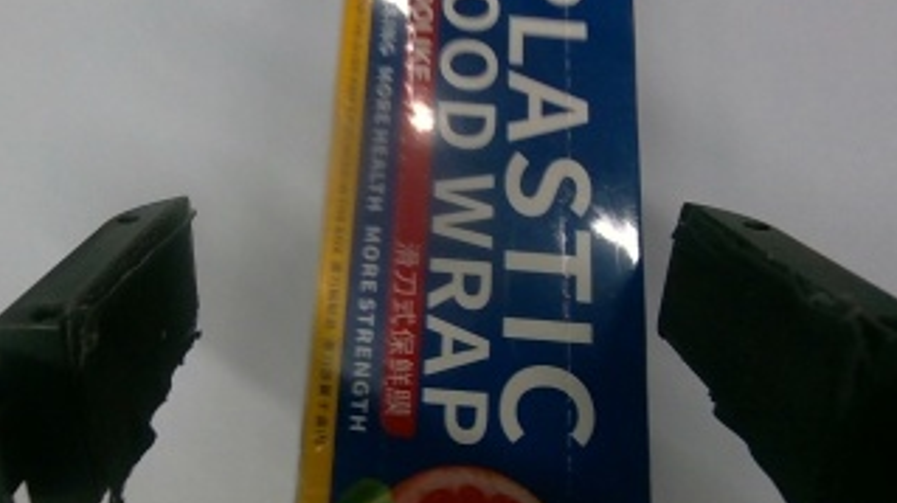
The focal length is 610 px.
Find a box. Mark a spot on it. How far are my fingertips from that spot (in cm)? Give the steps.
Where the fingertips would meet: at (415, 243), depth: about 11.2 cm
Box: at (473, 425), depth: about 9.2 cm
Forward = object depth - fingertip depth = 9.2 - 11.2 = -2.0 cm
Right of the fingertips: about 0.7 cm
Down from the fingertips: about 2.6 cm
Straight-line distance = sqrt(forward^2 + right^2 + down^2) = sqrt((-2.0)^2 + 0.7^2 + 2.6^2) = 3.4 cm
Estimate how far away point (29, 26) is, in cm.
17.3
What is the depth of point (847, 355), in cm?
6.3
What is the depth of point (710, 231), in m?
0.09
